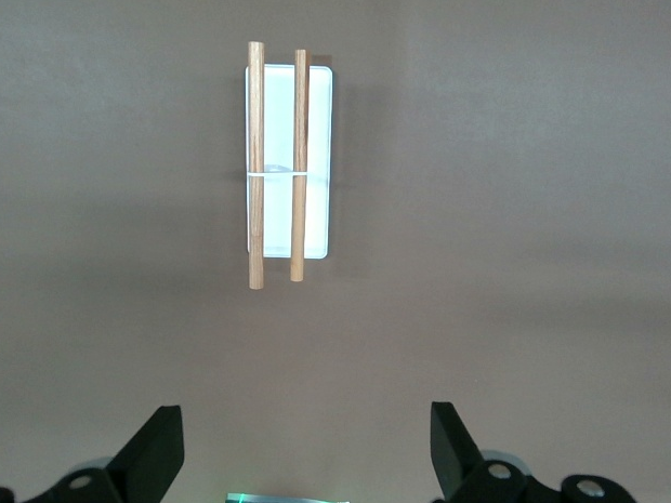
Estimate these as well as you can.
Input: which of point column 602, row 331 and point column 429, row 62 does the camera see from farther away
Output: Point column 602, row 331
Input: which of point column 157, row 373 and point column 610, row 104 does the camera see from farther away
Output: Point column 157, row 373
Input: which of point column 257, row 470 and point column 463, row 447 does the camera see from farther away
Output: Point column 257, row 470
